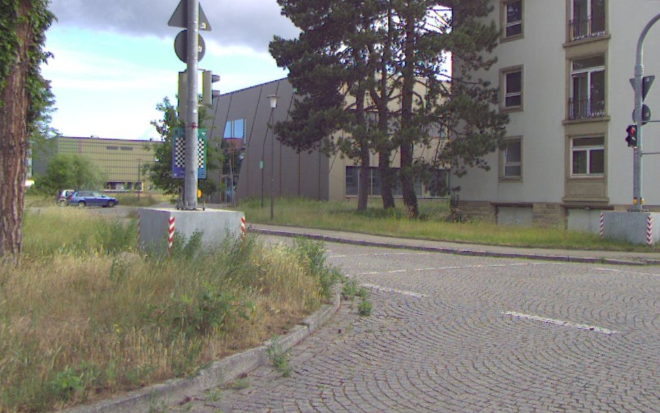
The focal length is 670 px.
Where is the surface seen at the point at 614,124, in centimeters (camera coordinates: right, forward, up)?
(1242, 3073, 348)

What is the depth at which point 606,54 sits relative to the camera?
30.9m

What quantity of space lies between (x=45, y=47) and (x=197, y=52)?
2756mm

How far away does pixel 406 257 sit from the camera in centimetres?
1454

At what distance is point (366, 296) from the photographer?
8.95m

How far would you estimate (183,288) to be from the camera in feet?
21.8

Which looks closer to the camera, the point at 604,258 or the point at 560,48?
the point at 604,258

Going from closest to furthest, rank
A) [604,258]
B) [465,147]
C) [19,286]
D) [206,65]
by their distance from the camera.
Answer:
[19,286] < [206,65] < [604,258] < [465,147]

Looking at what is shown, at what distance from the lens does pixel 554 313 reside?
8481 millimetres

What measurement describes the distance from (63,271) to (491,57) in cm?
2623

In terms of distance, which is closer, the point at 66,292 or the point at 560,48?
the point at 66,292

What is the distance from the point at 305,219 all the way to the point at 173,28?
52.9 ft

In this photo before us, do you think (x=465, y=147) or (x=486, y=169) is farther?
(x=486, y=169)

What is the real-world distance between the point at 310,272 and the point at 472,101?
2223 cm

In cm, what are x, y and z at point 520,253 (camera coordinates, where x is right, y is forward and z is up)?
(476, 1747, -113)

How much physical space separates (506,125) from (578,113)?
415cm

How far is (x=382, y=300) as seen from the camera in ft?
30.2

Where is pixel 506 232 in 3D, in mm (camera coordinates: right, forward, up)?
(5304, 21026, -735)

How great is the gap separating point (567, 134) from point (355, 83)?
34.0 feet

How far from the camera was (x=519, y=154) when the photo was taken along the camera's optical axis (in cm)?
3470

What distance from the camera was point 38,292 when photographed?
287 inches

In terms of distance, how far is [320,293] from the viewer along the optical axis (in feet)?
28.4

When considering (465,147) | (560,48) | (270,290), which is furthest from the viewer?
(560,48)
